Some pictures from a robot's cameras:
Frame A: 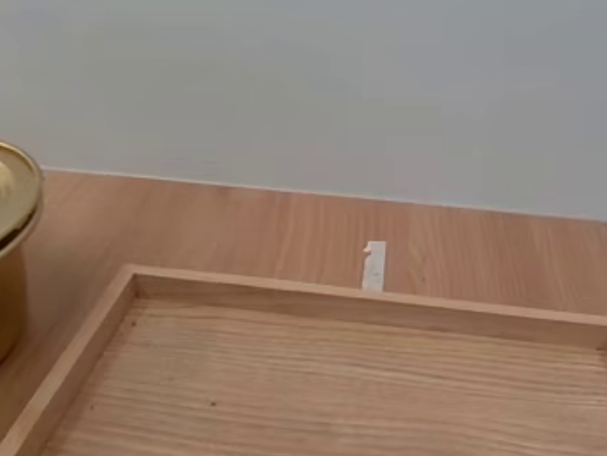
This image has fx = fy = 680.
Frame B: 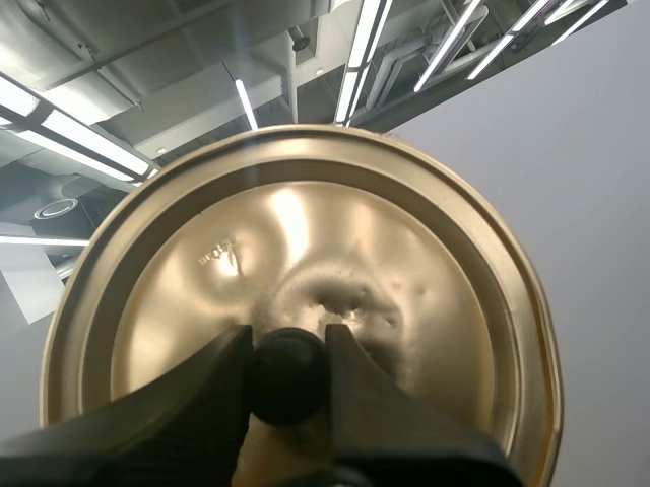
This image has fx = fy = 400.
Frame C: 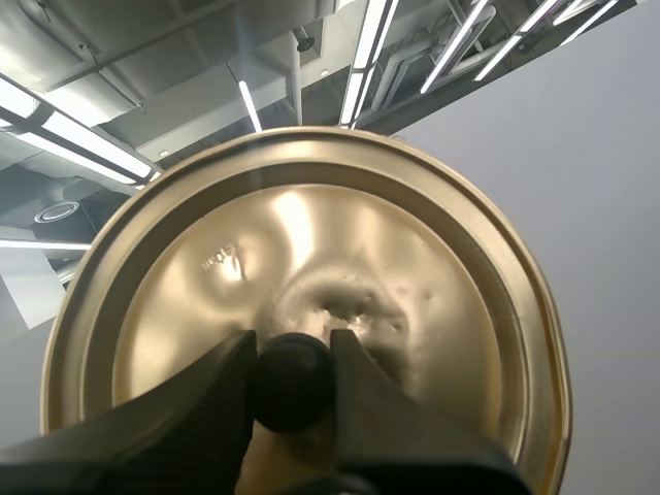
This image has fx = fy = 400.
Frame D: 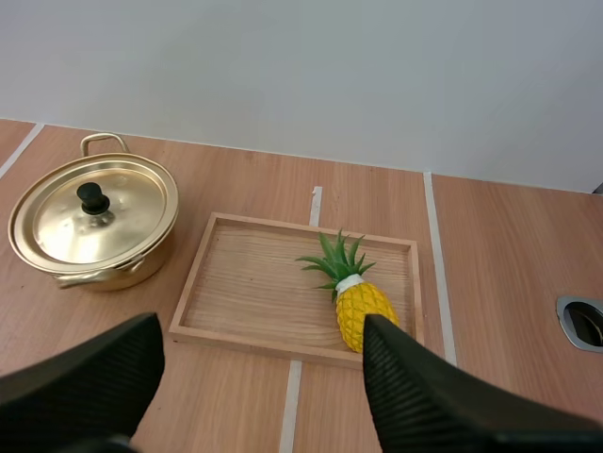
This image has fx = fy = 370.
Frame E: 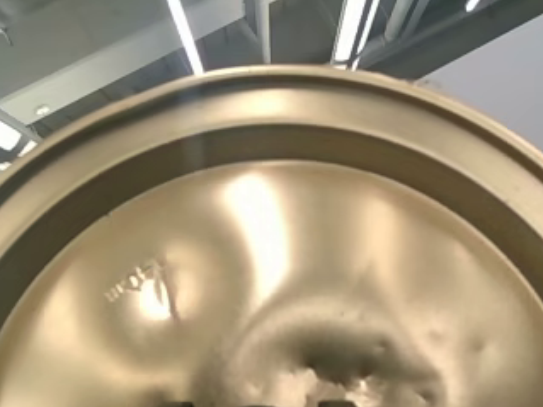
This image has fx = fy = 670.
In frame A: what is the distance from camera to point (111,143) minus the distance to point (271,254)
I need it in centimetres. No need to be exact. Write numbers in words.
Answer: seven centimetres
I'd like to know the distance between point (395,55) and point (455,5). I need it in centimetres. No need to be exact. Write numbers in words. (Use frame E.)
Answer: forty-seven centimetres
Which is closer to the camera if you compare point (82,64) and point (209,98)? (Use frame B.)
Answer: point (82,64)
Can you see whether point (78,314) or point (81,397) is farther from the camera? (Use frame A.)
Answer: point (78,314)
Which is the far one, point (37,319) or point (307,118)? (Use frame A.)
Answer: point (307,118)
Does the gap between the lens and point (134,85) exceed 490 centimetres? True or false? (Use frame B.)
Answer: false
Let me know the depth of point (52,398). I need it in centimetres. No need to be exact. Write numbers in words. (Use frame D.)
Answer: seven centimetres
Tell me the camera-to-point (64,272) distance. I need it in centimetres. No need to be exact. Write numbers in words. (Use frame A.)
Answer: thirty-nine centimetres
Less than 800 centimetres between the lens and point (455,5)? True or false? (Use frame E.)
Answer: true
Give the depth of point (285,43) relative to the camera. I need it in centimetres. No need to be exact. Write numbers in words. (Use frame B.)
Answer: two hundred fifty-five centimetres
